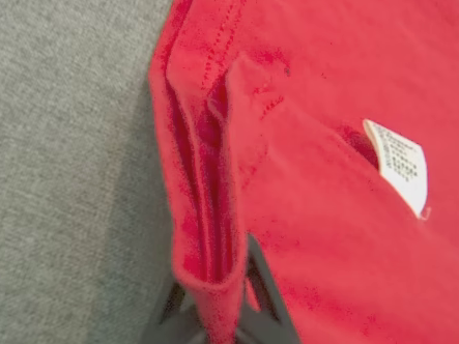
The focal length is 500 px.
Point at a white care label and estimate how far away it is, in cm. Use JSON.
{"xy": [399, 154], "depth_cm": 17.2}
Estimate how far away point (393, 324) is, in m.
0.152
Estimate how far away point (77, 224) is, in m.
0.129
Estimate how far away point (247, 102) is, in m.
0.150
